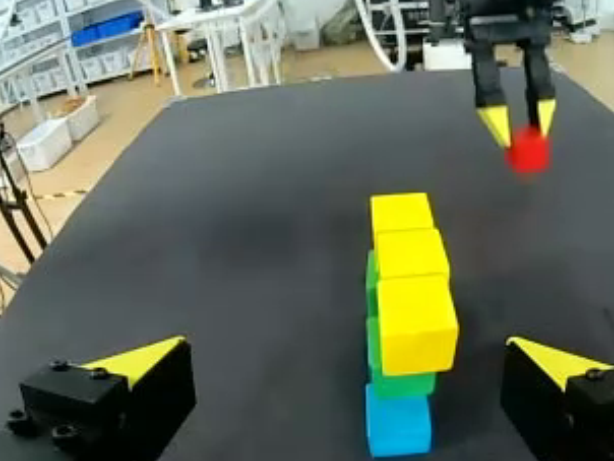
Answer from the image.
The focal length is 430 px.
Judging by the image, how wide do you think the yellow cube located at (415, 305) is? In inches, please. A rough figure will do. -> 1 in
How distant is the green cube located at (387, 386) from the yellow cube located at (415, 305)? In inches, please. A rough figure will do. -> 2 in
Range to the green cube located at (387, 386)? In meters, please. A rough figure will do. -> 0.19 m
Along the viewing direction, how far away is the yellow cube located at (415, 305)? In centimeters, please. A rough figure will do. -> 17 cm
